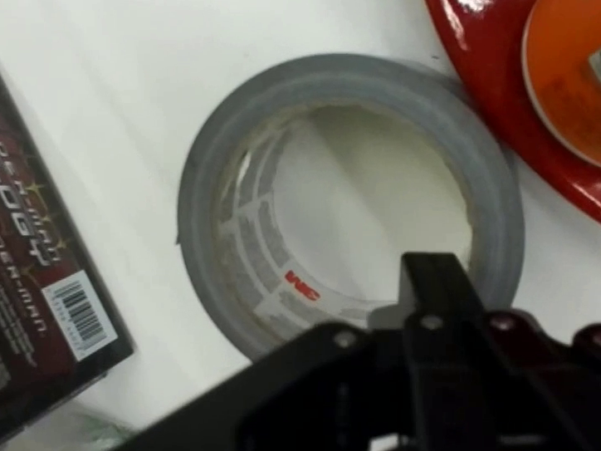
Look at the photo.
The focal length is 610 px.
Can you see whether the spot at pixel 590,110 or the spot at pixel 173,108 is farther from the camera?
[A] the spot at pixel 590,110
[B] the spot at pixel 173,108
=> [B]
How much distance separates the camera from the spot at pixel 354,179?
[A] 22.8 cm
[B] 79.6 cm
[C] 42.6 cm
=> [A]
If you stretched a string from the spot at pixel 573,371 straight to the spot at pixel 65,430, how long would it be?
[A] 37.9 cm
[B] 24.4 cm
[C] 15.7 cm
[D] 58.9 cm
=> [B]
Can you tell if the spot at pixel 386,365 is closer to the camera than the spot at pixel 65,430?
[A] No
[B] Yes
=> [B]
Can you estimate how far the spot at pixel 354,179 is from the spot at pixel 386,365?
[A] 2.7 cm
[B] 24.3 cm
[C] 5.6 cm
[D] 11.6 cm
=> [D]
